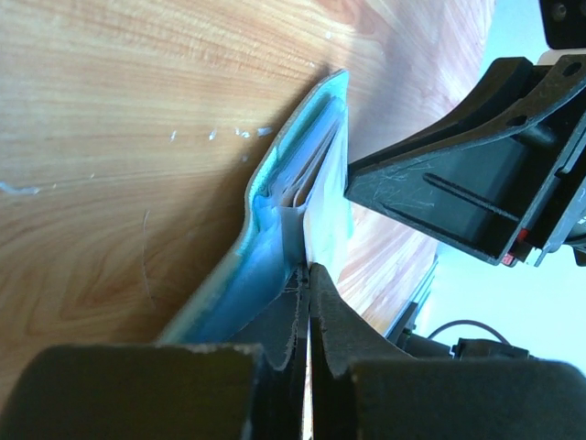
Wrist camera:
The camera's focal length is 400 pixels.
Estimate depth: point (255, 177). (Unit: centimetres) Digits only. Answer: 12.9
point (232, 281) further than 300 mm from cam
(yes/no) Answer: No.
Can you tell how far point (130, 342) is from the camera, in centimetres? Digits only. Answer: 10.5
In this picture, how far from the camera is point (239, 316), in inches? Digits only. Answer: 4.9
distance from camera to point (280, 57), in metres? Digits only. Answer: 0.133
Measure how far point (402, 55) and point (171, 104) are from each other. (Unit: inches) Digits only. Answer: 7.7
